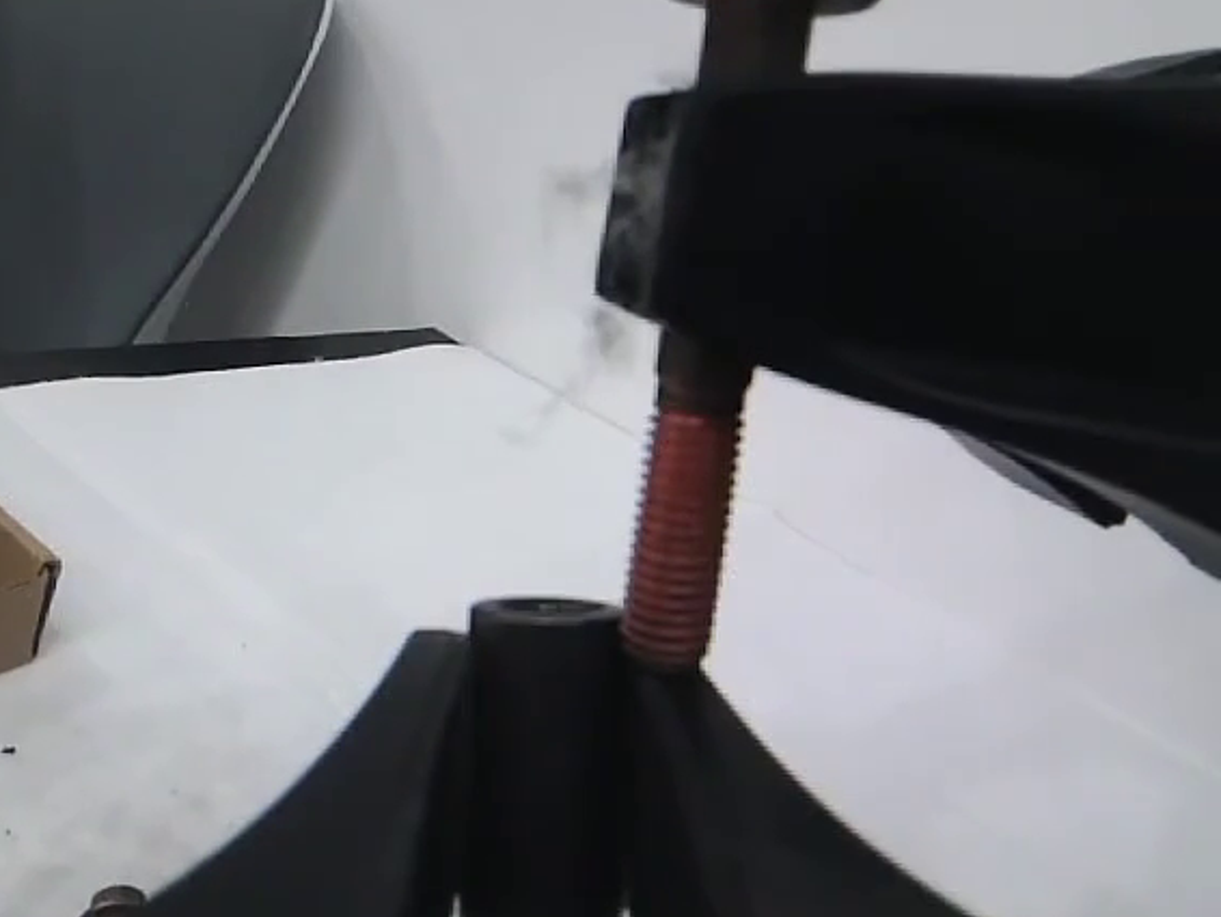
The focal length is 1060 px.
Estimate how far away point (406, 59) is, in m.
0.85
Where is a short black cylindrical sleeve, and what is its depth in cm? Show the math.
Position in the image: (542, 786)
Endpoints: (471, 774), (626, 780)
Size in pixels = √((626 − 471)² + (780 − 774)²) = 155 px
Actual size ≈ 1.5 cm
Depth = focal length × actual size ÷ size in pixels = 1060 × 1.5 ÷ 155 = 10.3 cm
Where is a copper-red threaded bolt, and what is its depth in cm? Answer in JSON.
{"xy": [680, 542], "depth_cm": 10.0}
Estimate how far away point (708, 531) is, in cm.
10.1
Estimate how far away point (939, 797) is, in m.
0.47
